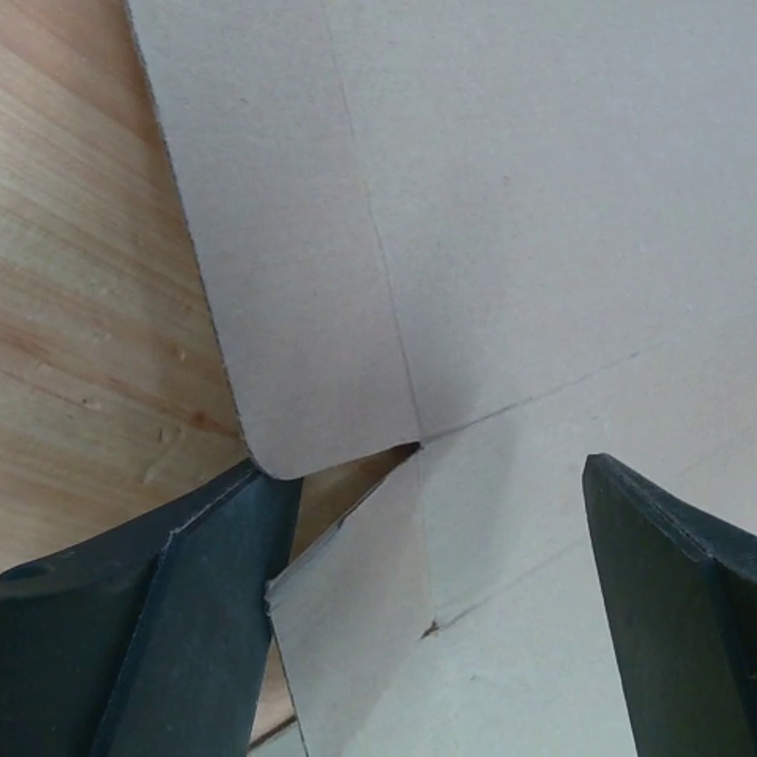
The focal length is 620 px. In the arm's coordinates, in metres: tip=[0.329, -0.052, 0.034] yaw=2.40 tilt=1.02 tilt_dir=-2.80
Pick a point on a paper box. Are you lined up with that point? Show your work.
Paper box: at (522, 237)
Where the gripper would land, going straight down: (398, 452)
Gap right in the image ≈ 0.043 m
Gap up in the image ≈ 0.063 m
Image right, in the arm's axes = (cos(yaw), sin(yaw)) = (cos(2.40), sin(2.40)) = (-0.737, 0.675)
Image up, in the arm's axes = (-sin(yaw), cos(yaw)) = (-0.675, -0.737)
Move = gap right · image right + gap up · image up = 0.043 · (-0.737, 0.675) + 0.063 · (-0.675, -0.737) = (-0.074, -0.017) m
New position = tip + move = (0.329, -0.052) + (-0.074, -0.017) = (0.255, -0.069) m
Length of the move = √((-0.074)² + (-0.017)²) = 0.076 m
Lined up (within 0.02 m)? 0.076 ≥ 0.02, so no
